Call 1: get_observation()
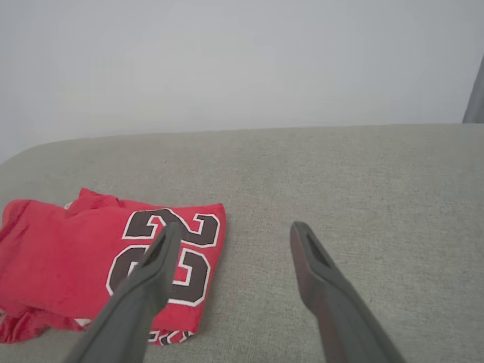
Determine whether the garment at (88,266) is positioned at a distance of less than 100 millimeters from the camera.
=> No.
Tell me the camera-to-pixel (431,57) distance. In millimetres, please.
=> 488 millimeters.
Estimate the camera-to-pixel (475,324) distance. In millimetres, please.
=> 182 millimeters.
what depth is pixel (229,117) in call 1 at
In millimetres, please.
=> 636 millimeters.
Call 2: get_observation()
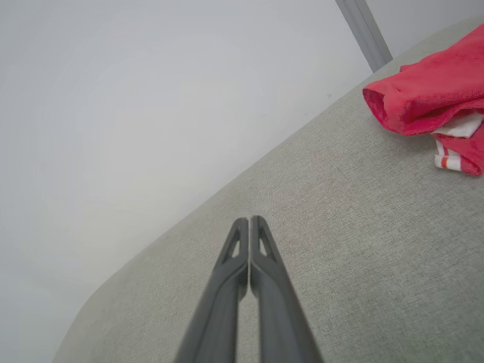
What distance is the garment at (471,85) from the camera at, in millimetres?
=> 166 millimeters.
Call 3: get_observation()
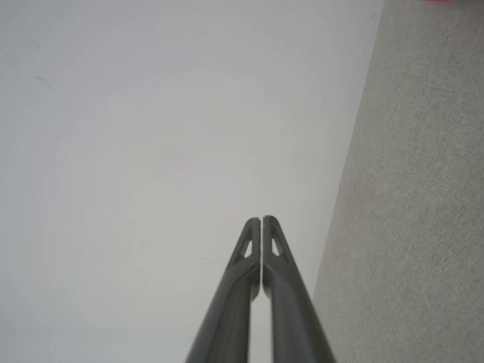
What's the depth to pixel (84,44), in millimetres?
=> 473 millimeters.
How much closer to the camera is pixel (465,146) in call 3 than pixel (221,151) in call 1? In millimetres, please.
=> 244 millimeters.
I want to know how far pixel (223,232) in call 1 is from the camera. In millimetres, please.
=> 250 millimeters.
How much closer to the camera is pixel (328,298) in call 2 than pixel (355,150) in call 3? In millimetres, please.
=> 159 millimeters.
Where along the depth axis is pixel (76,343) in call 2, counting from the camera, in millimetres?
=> 467 millimeters.
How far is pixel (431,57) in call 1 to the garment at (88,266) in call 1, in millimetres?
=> 613 millimeters.
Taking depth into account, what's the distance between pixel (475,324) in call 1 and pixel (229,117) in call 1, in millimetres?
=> 550 millimeters.
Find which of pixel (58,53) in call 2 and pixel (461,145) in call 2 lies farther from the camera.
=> Pixel (58,53) in call 2.
